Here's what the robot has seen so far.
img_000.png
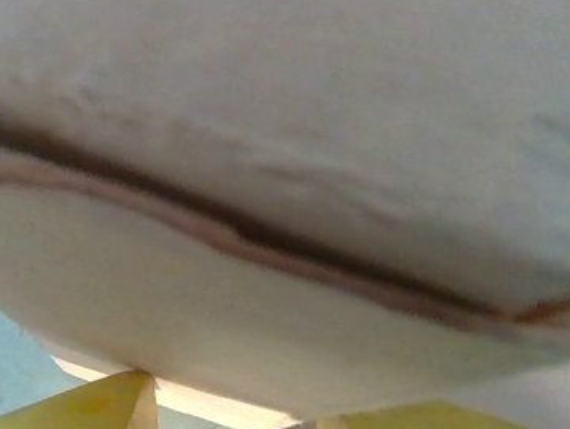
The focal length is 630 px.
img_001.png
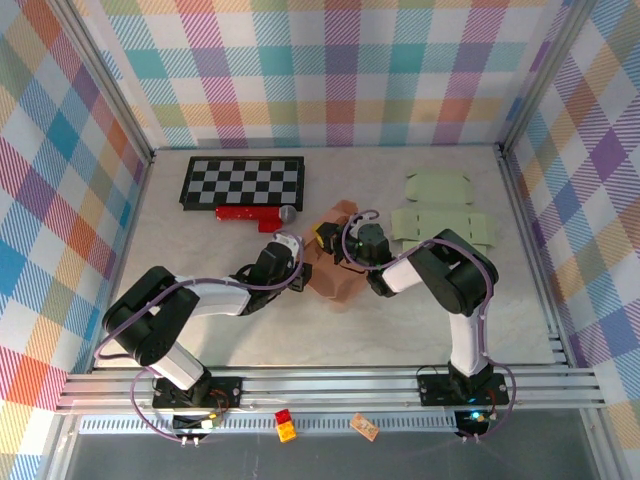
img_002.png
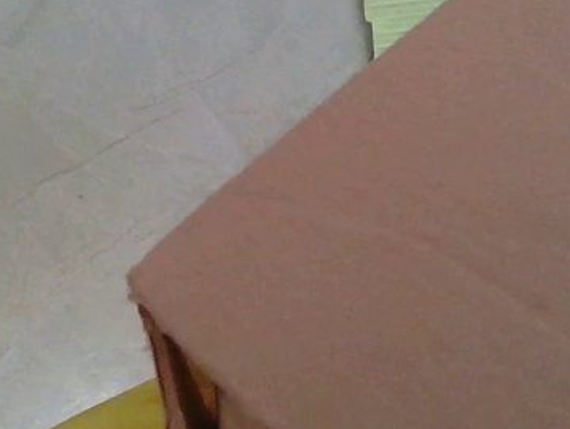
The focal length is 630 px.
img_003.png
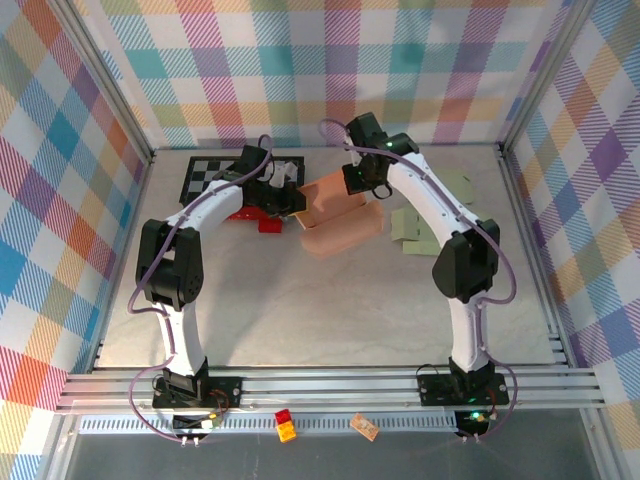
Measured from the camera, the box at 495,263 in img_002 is 4.9 centimeters away.
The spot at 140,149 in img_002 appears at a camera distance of 22.5 centimeters.
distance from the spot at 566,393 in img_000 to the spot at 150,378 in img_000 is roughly 10.4 centimeters
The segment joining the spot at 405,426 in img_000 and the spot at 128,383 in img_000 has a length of 3.6 centimeters.
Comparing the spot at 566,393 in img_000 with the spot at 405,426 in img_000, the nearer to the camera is the spot at 405,426 in img_000.
